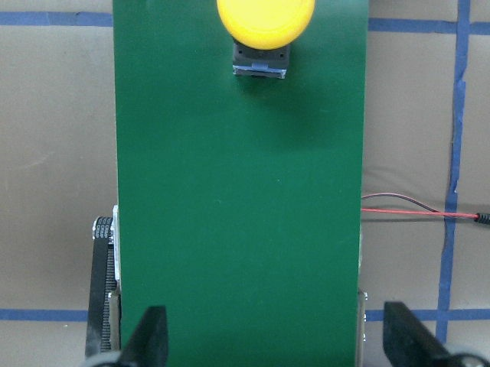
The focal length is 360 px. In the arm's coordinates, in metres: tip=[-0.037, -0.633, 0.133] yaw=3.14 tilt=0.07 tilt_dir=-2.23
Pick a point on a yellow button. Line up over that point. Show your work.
Yellow button: at (264, 24)
Spot straight below the gripper: (262, 271)
Offset right in the picture ≈ -0.002 m
Offset up in the picture ≈ 0.124 m
Picture right, in the arm's axes = (cos(yaw), sin(yaw)) = (cos(3.14), sin(3.14)) = (-1.000, 0.002)
Picture up, in the arm's axes = (-sin(yaw), cos(yaw)) = (-0.002, -1.000)
Move = offset right · picture right + offset up · picture up = -0.002 · (-1.000, 0.002) + 0.124 · (-0.002, -1.000) = (0.002, -0.124) m
Goal = tip + move = (-0.037, -0.633) + (0.002, -0.124) = (-0.035, -0.757) m
Distance to move = √(0.002² + (-0.124)²) = 0.124 m
Lined up before the move (within 0.02 m)? 0.124 ≥ 0.02, so no
